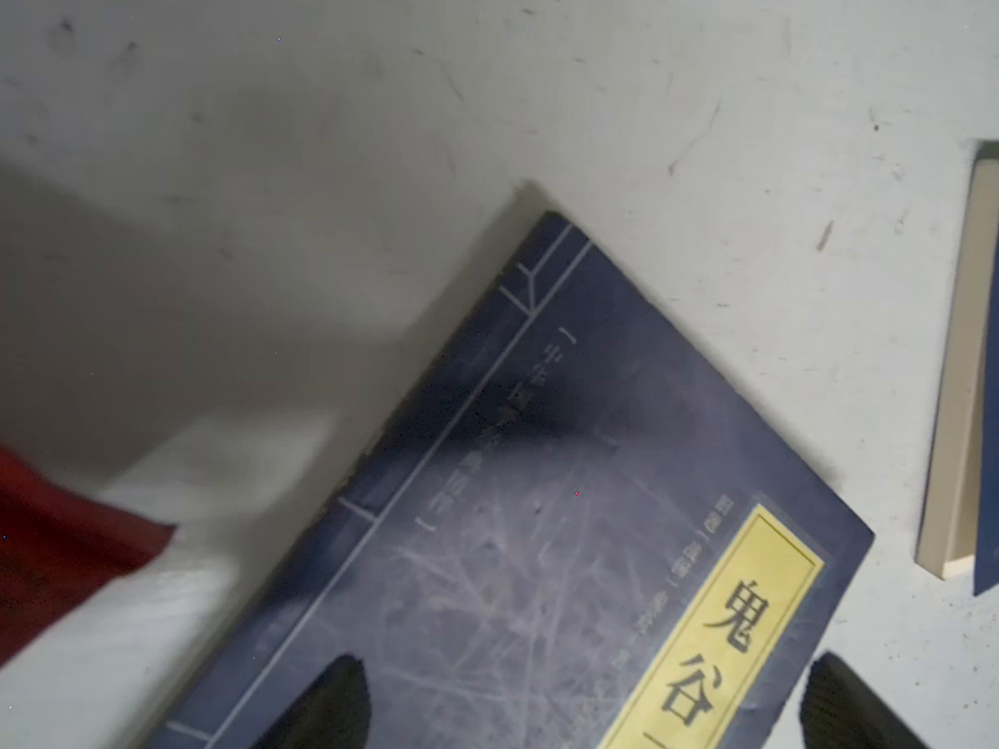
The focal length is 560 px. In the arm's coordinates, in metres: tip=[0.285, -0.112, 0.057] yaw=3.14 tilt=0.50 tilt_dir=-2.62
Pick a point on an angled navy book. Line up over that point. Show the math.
Angled navy book: pixel (522, 565)
Spot straight below the gripper: (514, 566)
Offset right in the image ~ 0.002 m
Offset up in the image ~ 0.000 m
Image right, in the arm's axes = (cos(yaw), sin(yaw)) = (cos(3.14), sin(3.14)) = (-1.000, 0.002)
Image up, in the arm's axes = (-sin(yaw), cos(yaw)) = (-0.002, -1.000)
Move = offset right * image right + offset up * image up = 0.002 * (-1.000, 0.002) + 0.000 * (-0.002, -1.000) = (-0.002, 0.000) m
Target = tip + move = (0.285, -0.112) + (-0.002, 0.000) = (0.283, -0.112) m
Length of the move = sqrt((-0.002)**2 + 0.000**2) = 0.002 m
Lined up to begin with (within 0.02 m)? 0.002 < 0.02, so yes
